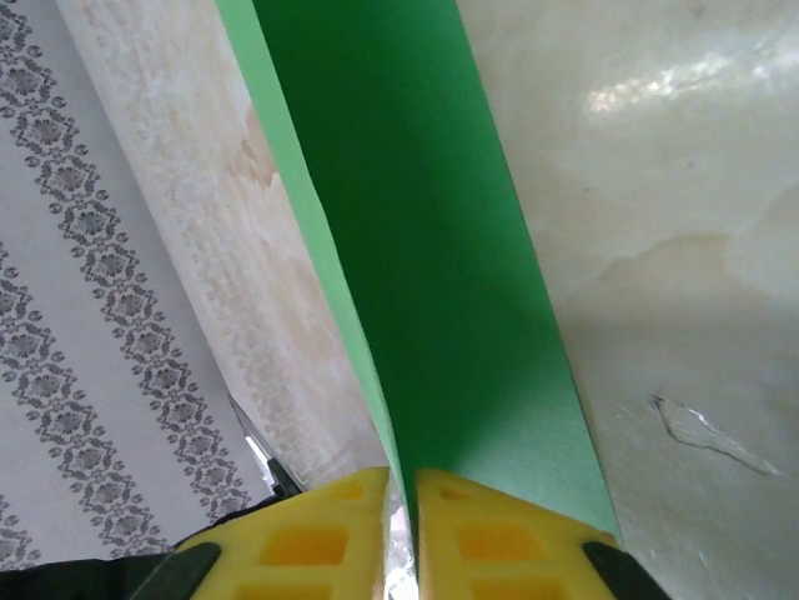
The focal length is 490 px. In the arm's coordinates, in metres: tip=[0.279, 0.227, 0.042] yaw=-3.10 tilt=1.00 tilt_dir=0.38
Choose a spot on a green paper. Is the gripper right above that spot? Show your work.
Green paper: pixel (387, 149)
Going straight down, the gripper lands at: (488, 435)
Error right in the picture ≈ -0.036 m
Error up in the picture ≈ 0.050 m
Picture right, in the arm's axes = (cos(yaw), sin(yaw)) = (cos(-3.10), sin(-3.10)) = (-0.999, -0.042)
Picture up, in the arm's axes = (-sin(yaw), cos(yaw)) = (0.042, -0.999)
Move = error right × picture right + error up × picture up = -0.036 × (-0.999, -0.042) + 0.050 × (0.042, -0.999) = (0.038, -0.048) m
Goal = tip + move = (0.279, 0.227) + (0.038, -0.048) = (0.317, 0.179) m
Distance to move = √(0.038² + (-0.048)²) = 0.061 m
Lined up (within 0.02 m)? 0.061 ≥ 0.02, so no
